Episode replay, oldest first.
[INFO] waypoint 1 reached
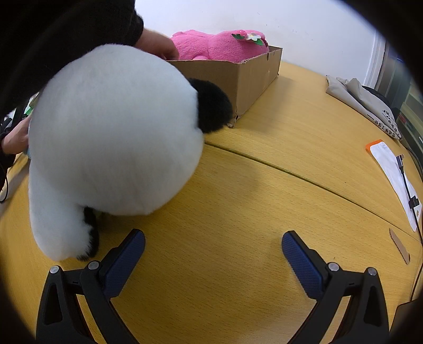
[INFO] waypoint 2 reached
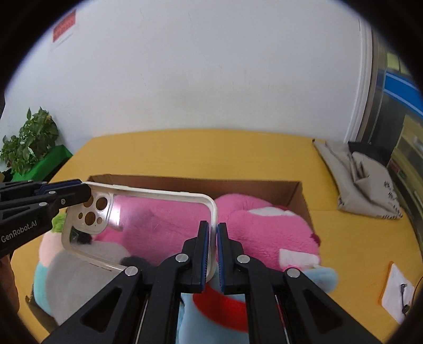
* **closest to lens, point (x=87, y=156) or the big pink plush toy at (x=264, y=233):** The big pink plush toy at (x=264, y=233).
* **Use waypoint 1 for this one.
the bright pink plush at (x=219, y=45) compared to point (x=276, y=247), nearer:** Point (x=276, y=247).
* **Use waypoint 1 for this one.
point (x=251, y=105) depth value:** 23.4 cm.
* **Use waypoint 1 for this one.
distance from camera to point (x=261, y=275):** 10.2 cm.
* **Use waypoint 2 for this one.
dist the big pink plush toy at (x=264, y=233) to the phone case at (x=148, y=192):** 12.3 cm.
